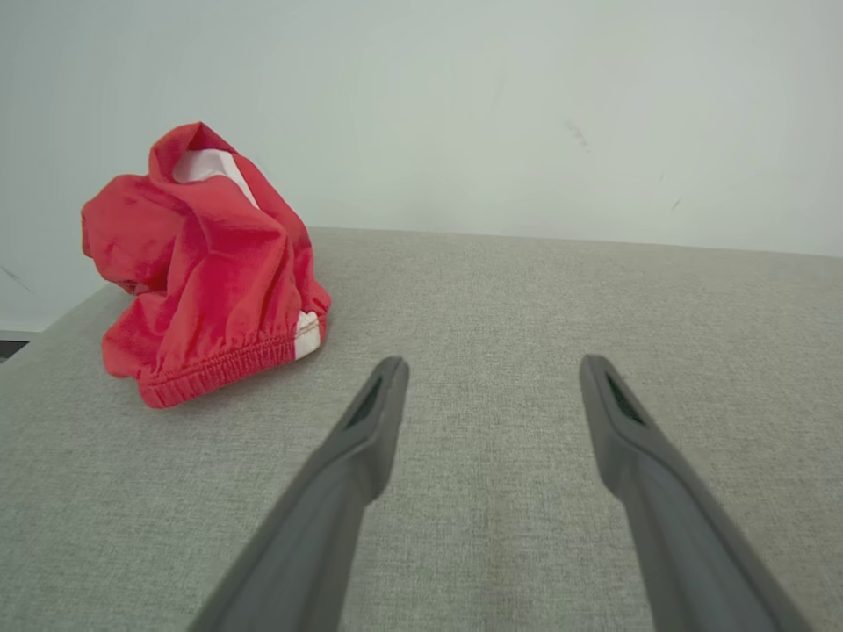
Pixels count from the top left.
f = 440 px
| grip width for the crumpled garment (inches) | 4.5 |
